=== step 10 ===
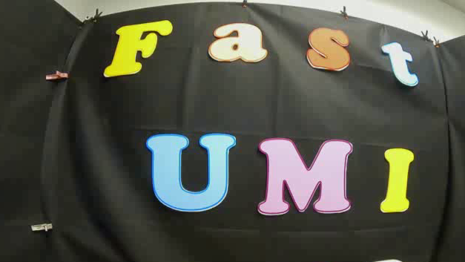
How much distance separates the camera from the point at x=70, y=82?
~973mm

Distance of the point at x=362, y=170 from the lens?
~790mm

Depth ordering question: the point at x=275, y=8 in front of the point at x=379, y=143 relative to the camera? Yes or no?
no

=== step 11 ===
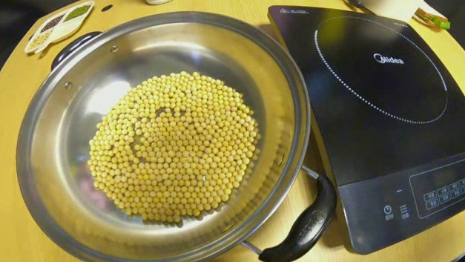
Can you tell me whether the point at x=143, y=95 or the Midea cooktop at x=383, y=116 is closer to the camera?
the Midea cooktop at x=383, y=116

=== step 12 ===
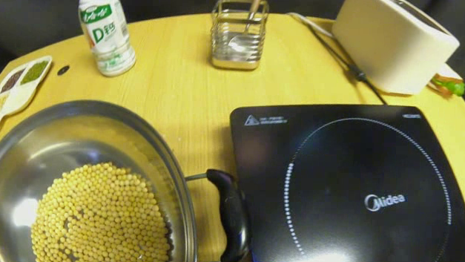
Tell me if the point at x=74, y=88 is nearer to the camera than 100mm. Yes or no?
no

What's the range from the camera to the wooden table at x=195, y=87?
~329mm

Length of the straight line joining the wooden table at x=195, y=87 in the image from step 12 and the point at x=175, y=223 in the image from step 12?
~212mm

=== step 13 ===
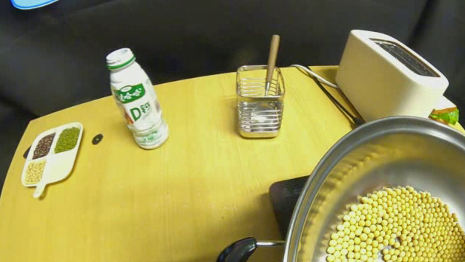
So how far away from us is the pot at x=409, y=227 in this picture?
~161mm

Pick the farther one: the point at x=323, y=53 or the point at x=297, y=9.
the point at x=323, y=53

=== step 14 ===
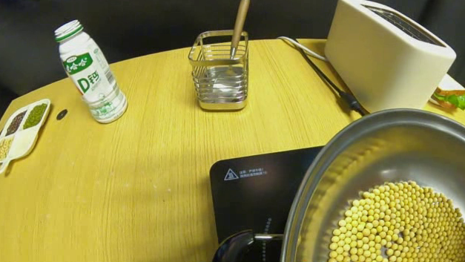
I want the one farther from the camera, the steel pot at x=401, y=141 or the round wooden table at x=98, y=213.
the round wooden table

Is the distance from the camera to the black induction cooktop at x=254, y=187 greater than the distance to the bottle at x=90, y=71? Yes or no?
no

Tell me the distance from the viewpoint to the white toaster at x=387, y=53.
~259mm

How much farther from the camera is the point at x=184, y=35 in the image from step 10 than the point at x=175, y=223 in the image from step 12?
786mm

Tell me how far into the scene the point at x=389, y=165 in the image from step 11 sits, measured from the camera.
~181mm

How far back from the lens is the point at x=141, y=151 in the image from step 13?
~323mm

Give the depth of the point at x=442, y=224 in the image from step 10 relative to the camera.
~683mm

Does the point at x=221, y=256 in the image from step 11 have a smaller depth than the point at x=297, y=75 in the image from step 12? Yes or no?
yes

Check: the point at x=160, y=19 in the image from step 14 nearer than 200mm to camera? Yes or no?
no

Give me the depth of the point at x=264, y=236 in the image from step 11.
~198mm

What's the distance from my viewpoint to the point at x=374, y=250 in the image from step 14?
~153mm

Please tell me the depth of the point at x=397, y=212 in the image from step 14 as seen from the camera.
~174mm

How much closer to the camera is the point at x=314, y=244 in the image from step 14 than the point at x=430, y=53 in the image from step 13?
356mm

